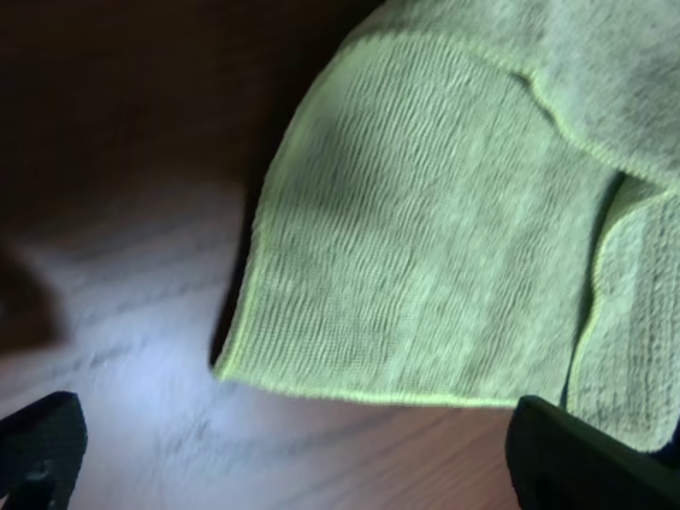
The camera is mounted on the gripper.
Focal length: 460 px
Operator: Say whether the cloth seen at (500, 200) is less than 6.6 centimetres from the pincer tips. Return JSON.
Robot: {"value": false}
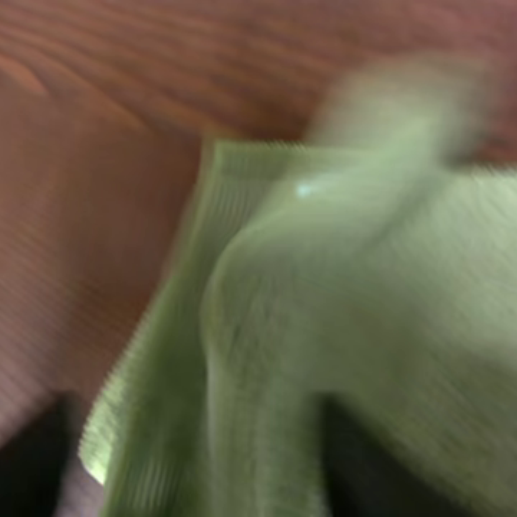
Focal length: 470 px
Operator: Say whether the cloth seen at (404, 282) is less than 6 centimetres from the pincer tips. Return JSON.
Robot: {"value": false}
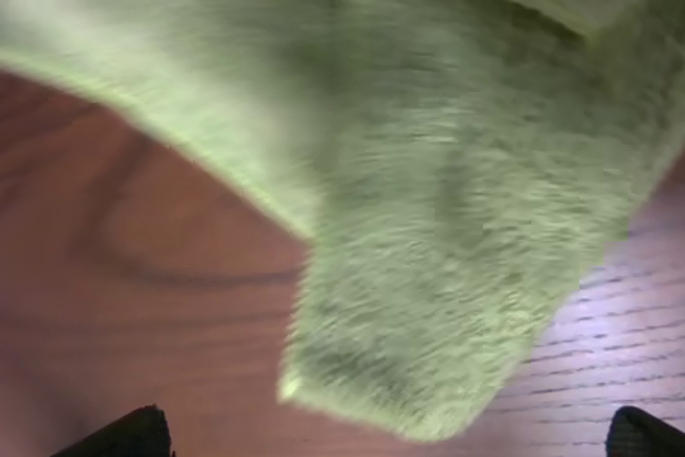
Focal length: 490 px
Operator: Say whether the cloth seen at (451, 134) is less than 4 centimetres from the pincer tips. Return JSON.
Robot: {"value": false}
